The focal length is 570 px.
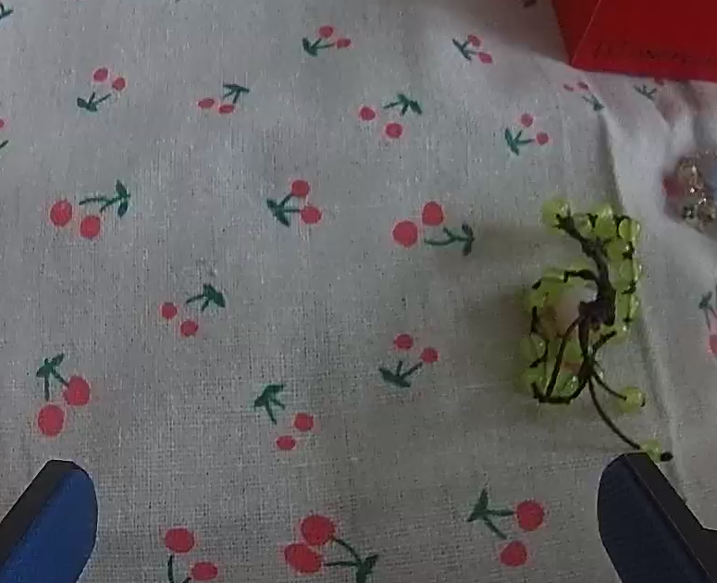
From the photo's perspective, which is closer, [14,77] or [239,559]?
[239,559]

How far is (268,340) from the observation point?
14.4cm

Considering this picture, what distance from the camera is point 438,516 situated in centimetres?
13.1

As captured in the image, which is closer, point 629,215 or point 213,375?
point 213,375

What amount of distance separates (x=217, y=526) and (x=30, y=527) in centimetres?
4.8

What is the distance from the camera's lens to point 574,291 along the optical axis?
0.15 m

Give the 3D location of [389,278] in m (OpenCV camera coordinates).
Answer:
(0.007, -0.003, 0.152)

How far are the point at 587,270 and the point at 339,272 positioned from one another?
0.06m

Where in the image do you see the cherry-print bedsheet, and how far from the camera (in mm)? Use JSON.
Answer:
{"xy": [74, 106], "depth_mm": 159}

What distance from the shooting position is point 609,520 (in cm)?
10.3

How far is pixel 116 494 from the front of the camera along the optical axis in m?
0.13

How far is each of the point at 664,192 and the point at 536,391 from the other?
0.07m

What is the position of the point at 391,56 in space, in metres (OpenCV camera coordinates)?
(0.009, -0.060, 0.168)

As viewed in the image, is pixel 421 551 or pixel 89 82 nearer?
pixel 421 551

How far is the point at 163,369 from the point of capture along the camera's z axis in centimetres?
14.0

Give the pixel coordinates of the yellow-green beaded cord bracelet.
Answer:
[583, 305]

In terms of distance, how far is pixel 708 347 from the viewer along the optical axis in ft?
0.49

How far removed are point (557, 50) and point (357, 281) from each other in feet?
0.30

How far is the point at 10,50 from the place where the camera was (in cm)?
16.3
